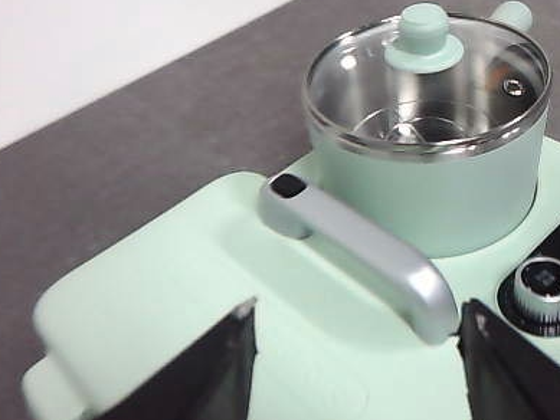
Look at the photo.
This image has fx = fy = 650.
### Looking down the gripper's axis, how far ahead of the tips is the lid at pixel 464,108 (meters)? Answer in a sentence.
Looking down the gripper's axis, the fingertips are behind the lid at pixel 464,108 by 0.334 meters.

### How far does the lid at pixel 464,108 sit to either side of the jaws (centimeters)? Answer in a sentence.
To line the gripper up with the lid at pixel 464,108, it needs to move 7.3 centimeters right.

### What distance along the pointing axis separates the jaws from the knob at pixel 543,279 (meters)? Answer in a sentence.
In the gripper's forward direction, the gap from the tips to the knob at pixel 543,279 measures 0.220 meters.

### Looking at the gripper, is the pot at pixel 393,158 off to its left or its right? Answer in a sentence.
Relative to my fingers, the pot at pixel 393,158 is on my right.

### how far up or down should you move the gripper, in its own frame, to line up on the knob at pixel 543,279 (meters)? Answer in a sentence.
For the arm to point straight at the knob at pixel 543,279, its up/down shift in the tool frame is 0.119 meters down.

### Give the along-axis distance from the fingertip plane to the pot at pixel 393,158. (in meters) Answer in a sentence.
For the fingertips to be even with the pot at pixel 393,158, the arm must advance 0.241 meters.

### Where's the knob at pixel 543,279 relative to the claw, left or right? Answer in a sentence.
For alignment with the knob at pixel 543,279, the direction of travel is right.

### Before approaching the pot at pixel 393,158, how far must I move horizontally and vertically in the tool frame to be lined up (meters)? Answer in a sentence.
To center the pot at pixel 393,158 on the tool axis, the gripper moves 0.019 meters right and 0.054 meters down.

